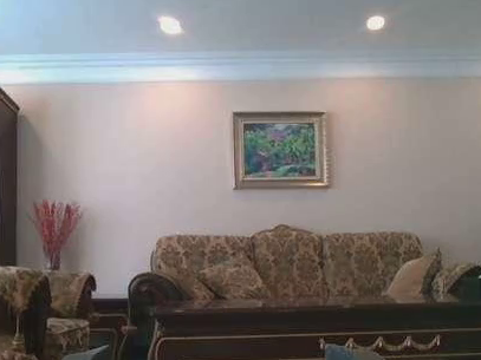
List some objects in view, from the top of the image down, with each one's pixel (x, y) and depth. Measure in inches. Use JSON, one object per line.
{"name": "framed landscape painting", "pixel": [271, 149], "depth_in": 151.8}
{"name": "red dried plant", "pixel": [54, 221], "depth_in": 143.3}
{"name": "patterned throw pillow", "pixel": [236, 277], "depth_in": 127.7}
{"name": "patterned throw pillow", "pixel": [415, 277], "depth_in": 121.5}
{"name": "patterned throw pillow", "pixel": [192, 286], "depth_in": 118.1}

